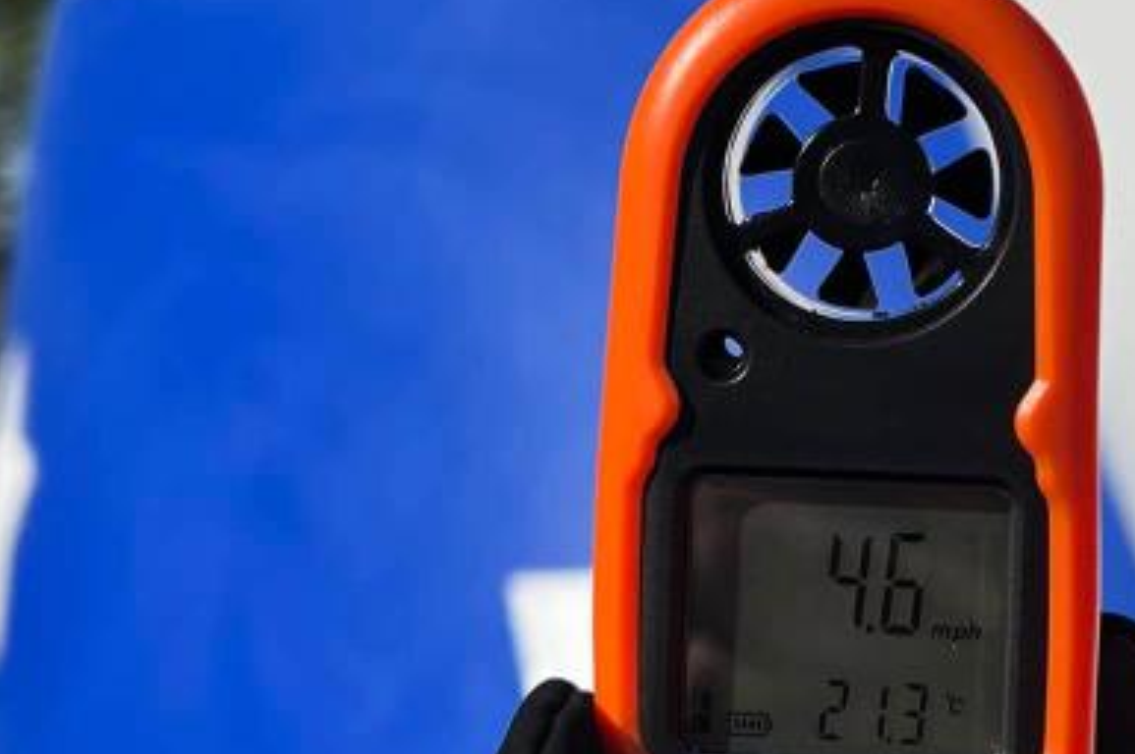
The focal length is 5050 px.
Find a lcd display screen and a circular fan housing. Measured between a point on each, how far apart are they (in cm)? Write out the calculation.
Lcd display screen: at (847, 622), depth ≈ 43.5 cm
Circular fan housing: at (862, 184), depth ≈ 43.5 cm
Difference across the image ≈ 3.8 cm
Depth difference = 43.5 - 43.5 = 0.0 cm
Distance = √(difference across the image² + depth difference²) = √(3.8² + 0.0²) = 3.8 cm
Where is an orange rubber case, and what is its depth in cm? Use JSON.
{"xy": [1074, 593], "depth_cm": 43.1}
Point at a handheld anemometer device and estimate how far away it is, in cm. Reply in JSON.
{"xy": [847, 584], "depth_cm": 43.6}
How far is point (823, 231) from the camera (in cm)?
43.4
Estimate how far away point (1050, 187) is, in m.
0.43
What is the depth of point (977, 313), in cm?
43.4
